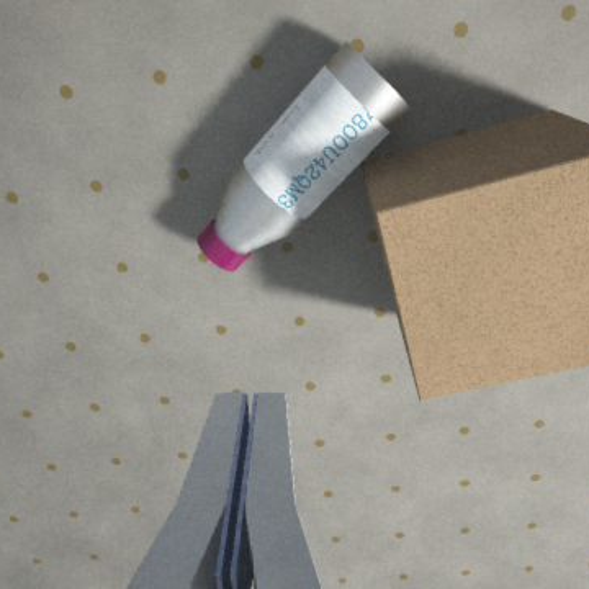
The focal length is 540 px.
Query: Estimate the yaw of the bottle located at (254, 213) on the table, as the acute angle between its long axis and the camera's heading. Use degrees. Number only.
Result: 38
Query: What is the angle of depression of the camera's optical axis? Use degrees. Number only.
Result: 63
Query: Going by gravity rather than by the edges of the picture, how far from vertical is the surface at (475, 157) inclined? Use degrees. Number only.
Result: 0
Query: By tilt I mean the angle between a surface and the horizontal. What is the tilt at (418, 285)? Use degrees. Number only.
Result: 0
